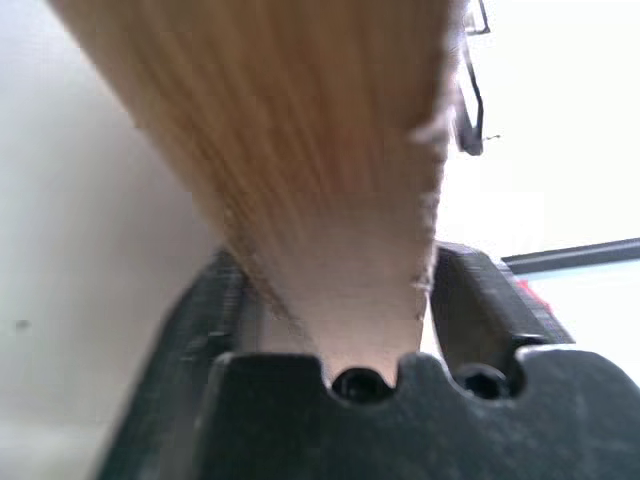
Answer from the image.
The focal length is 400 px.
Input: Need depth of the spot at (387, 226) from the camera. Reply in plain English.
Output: The spot at (387, 226) is at a depth of 0.061 meters.
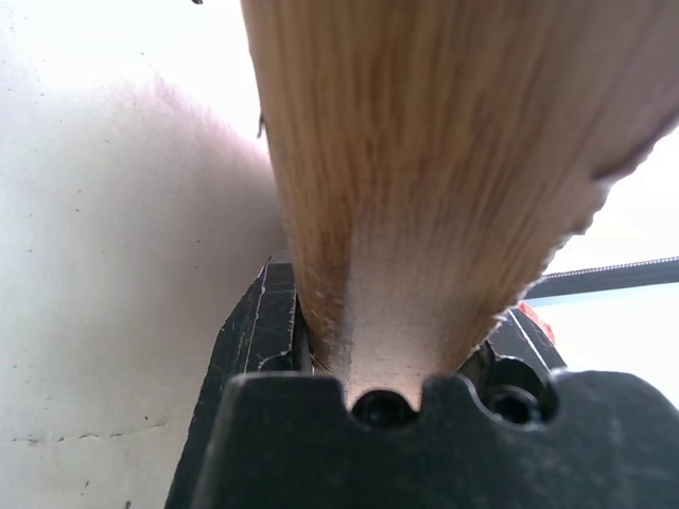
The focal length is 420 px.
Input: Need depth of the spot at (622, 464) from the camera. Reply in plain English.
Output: The spot at (622, 464) is at a depth of 0.048 meters.
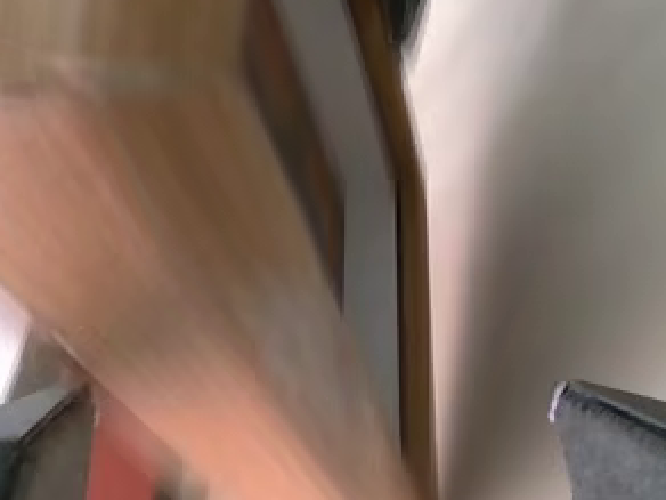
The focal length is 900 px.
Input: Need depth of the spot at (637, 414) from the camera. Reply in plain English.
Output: The spot at (637, 414) is at a depth of 0.087 meters.
